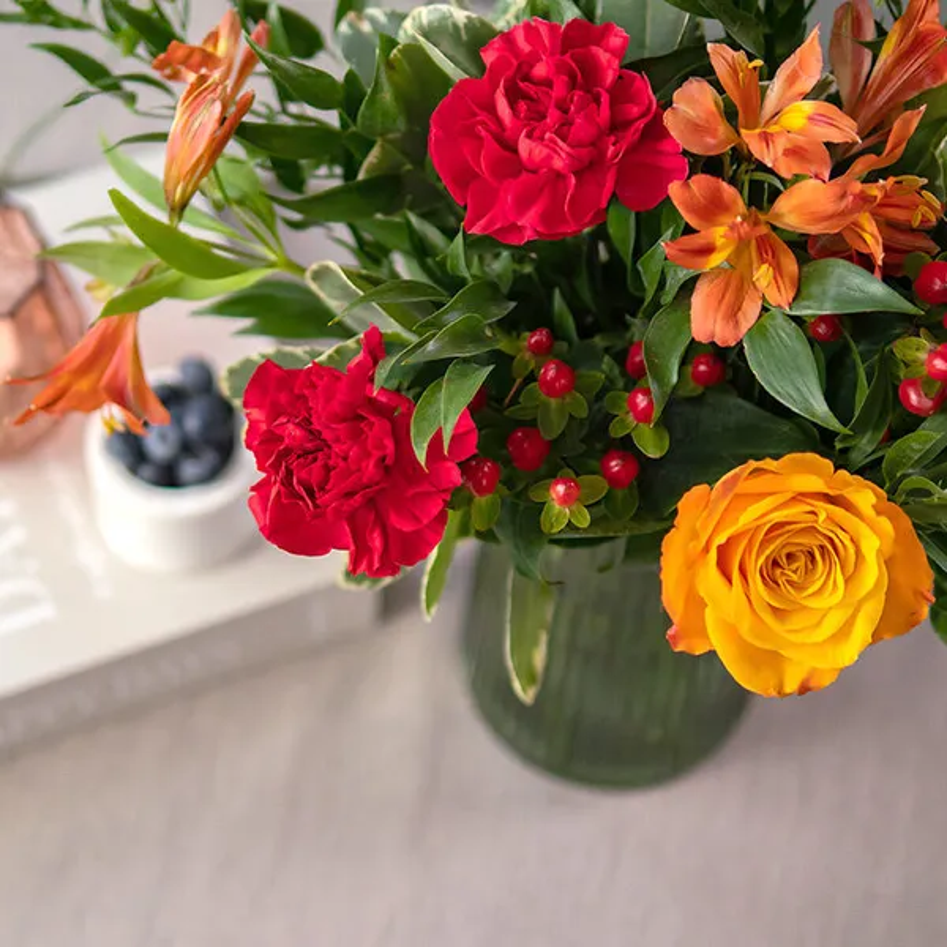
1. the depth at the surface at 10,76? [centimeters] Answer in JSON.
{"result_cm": 105.0}
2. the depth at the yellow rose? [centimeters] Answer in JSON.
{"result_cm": 55.1}
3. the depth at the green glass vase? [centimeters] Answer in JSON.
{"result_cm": 83.8}
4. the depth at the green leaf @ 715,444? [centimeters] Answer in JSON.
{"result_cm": 62.6}
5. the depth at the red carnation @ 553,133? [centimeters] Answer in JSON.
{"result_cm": 54.0}
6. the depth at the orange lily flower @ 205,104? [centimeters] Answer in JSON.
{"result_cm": 56.1}
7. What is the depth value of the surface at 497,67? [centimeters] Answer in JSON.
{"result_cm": 54.6}
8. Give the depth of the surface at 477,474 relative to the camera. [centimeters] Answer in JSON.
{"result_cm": 59.6}
